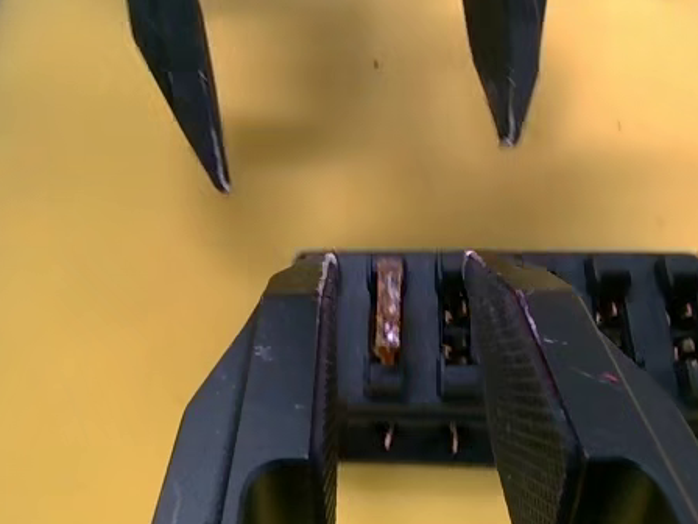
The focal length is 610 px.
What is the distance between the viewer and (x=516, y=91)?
14.3 centimetres

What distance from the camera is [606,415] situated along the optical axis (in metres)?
0.063

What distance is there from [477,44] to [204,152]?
75 millimetres

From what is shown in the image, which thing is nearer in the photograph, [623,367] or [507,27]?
[623,367]

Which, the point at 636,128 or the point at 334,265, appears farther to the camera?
the point at 636,128

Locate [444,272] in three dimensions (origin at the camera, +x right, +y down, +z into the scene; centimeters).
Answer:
(2.0, 0.2, 12.7)

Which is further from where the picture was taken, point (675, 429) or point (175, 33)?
point (175, 33)

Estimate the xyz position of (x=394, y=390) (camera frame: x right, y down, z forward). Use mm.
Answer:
(9, 24, 118)

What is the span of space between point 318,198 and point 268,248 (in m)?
0.020

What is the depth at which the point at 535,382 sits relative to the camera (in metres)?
0.068

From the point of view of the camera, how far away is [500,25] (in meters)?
0.142

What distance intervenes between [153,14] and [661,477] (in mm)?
133

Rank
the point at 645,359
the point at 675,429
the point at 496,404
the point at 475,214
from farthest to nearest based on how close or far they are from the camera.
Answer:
the point at 475,214 > the point at 645,359 > the point at 496,404 > the point at 675,429

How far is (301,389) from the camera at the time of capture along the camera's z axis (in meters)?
0.066

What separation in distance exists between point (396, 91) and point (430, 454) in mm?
108

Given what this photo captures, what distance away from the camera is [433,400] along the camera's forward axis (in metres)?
0.119

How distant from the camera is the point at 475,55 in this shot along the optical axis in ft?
0.515

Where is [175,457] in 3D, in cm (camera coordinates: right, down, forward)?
(-1.7, 1.9, 6.2)

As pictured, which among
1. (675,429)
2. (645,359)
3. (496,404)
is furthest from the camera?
(645,359)

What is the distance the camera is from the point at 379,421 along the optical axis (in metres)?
0.124

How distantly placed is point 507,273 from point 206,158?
0.083 meters

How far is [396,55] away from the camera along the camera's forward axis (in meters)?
0.191
